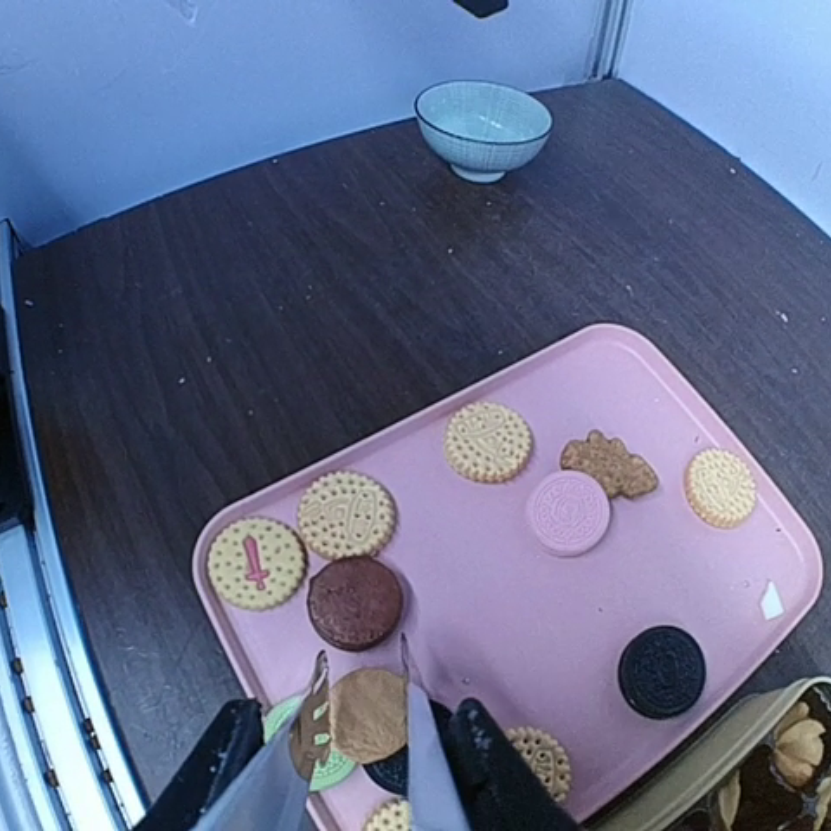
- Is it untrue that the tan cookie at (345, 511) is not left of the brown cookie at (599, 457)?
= yes
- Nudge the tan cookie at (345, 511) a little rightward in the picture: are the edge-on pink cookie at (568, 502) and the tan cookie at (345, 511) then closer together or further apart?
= closer together
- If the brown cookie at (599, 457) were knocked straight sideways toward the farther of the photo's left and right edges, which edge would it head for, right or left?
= left
